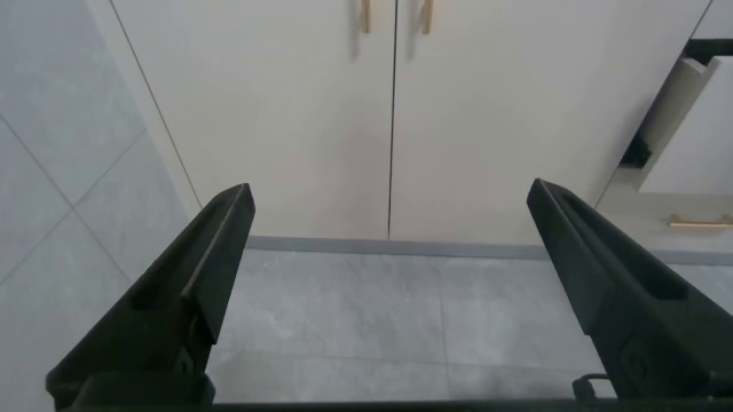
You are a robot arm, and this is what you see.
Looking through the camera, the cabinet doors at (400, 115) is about 64.8 centimeters away.
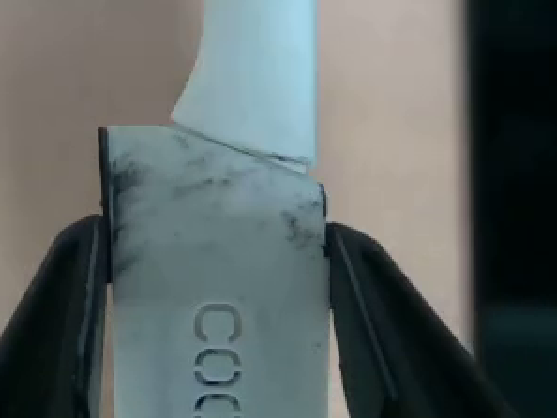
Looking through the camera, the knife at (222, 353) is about 12.3 centimeters away.
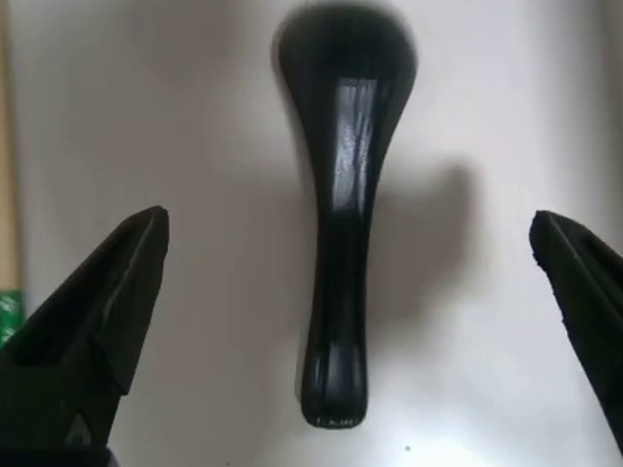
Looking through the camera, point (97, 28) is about 17.2 centimeters away.
